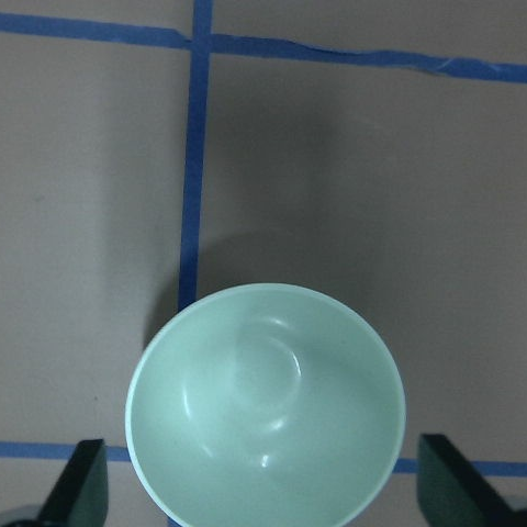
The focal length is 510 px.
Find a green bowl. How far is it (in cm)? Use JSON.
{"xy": [266, 412], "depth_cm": 29.6}
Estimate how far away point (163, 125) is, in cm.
27.7
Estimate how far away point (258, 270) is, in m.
0.292
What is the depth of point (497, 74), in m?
0.279
